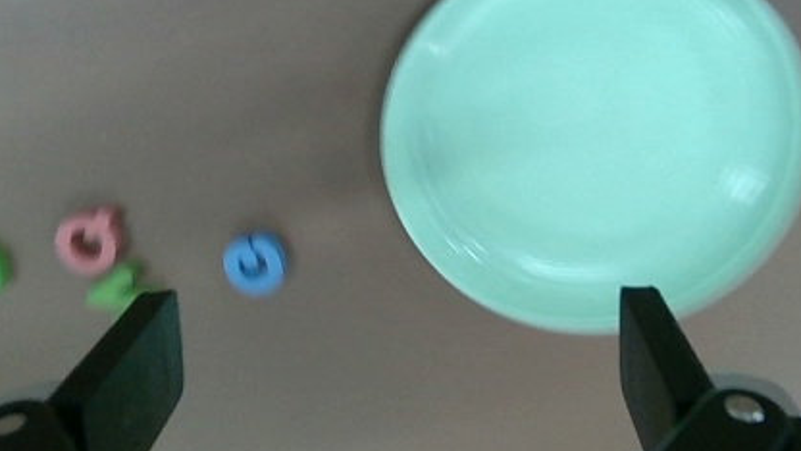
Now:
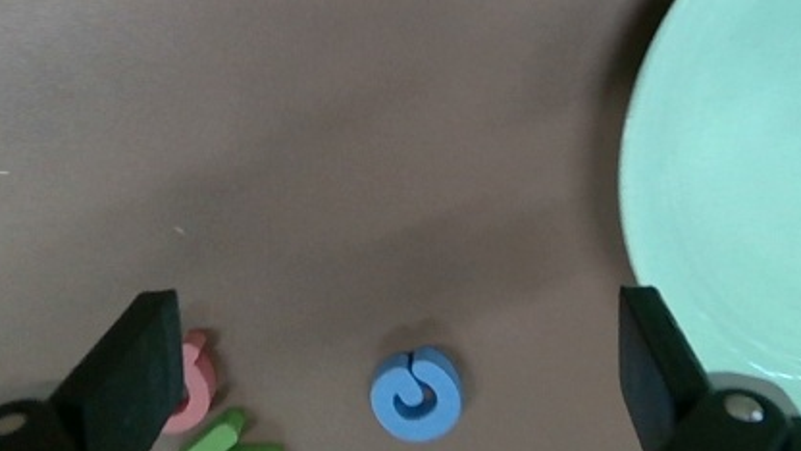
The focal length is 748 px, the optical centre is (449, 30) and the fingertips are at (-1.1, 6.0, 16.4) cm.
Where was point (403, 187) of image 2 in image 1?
[253, 122]
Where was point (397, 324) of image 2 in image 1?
[244, 213]
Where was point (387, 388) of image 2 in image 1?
[235, 257]
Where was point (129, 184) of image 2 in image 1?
[71, 102]
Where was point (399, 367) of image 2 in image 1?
[243, 243]
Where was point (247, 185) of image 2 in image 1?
[150, 111]
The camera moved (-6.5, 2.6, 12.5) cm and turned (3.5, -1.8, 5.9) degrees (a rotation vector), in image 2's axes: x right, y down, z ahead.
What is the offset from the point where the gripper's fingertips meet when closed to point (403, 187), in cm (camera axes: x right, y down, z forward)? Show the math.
In image 1: (253, 122)
Lens distortion: small
Corrected for the turn = (253, 122) rotated by (-3.5, 1.8, -5.9) degrees = (289, 186)
Shift in x = 289 - 403 = -114 px
Pixels from centre = 289 - 449 = -160 px
Depth = (focal length * move right - pixels from centre * move ahead) / shift = (748 * (-6.5) - (-160) * 12.5) / (-114) = (-4862 - (-2000)) / (-114) = -2862 / (-114) = 25.1 cm
Right of the camera = (x - centre x) * depth / focal length = (403 - 449) * 25.1 / 748 = -1.5 cm
Down from the camera = (y - centre y) * depth / focal length = (187 - 30) * 25.1 / 748 = 5.3 cm
From the fingertips = (right, down, depth) - fingertips = (-1.5, 5.3, 25.1) - (-1.1, 6.0, 16.4) = (-0.4, -0.7, 8.7) cm
Would the fingertips close on that exact spot? no
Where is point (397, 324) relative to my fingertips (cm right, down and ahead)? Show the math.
In image 1: (244, 213)
Lens distortion: small
Corrected for the turn = (244, 213) rotated by (-3.5, 1.8, -5.9) degrees = (288, 280)
Shift in x = 288 - 397 = -109 px
Pixels from centre = 288 - 449 = -161 px
Depth = (focal length * move right - pixels from centre * move ahead) / shift = (748 * (-6.5) - (-161) * 12.5) / (-109) = (-4862 - (-2012.5)) / (-109) = -2849.5 / (-109) = 26.1 cm
Right of the camera = (x - centre x) * depth / focal length = (397 - 449) * 26.1 / 748 = -1.8 cm
Down from the camera = (y - centre y) * depth / focal length = (324 - 30) * 26.1 / 748 = 10.3 cm
From the fingertips = (right, down, depth) - fingertips = (-1.8, 10.3, 26.1) - (-1.1, 6.0, 16.4) = (-0.7, 4.3, 9.7) cm
Would the fingertips close on that exact spot? no
